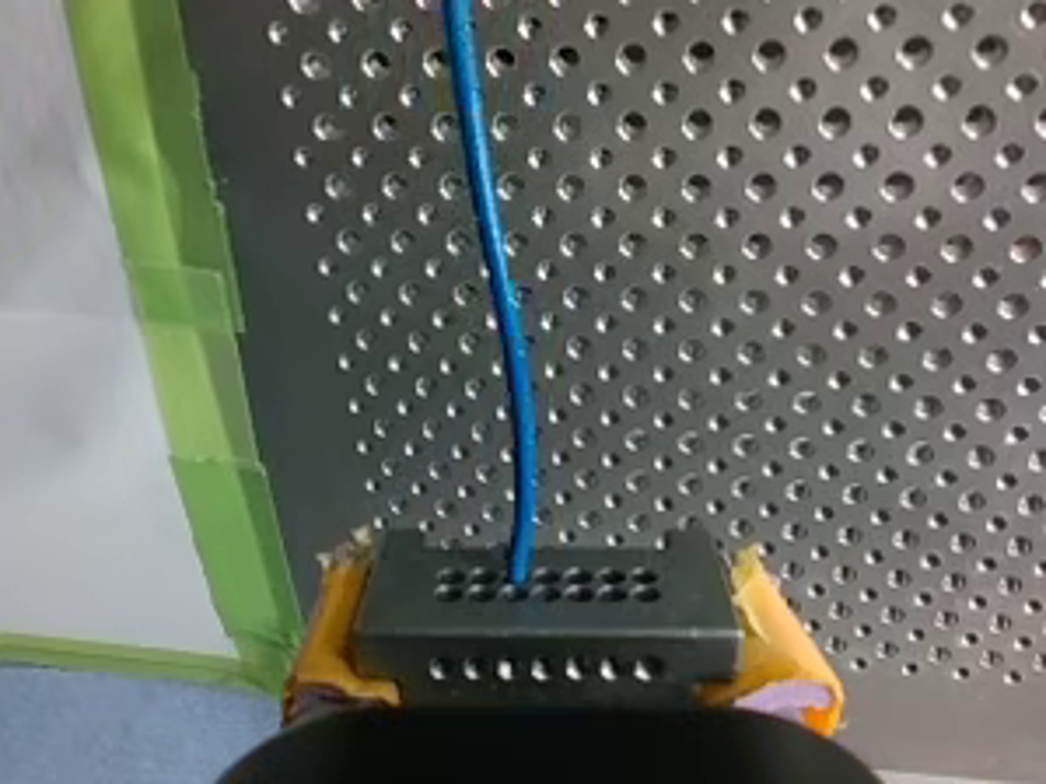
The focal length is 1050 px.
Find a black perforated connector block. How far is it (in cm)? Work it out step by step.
Location: (617, 631)
Endpoints: (358, 619), (732, 619)
Span in pixels = 732 - 358 = 374 px
Physical span: about 4.0 cm
Depth = focal length * physical span / span in pixels = 1050 * 4.0 / 374 = 11.2 cm
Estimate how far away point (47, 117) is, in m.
0.37
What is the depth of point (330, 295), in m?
0.39
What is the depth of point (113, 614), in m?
0.53
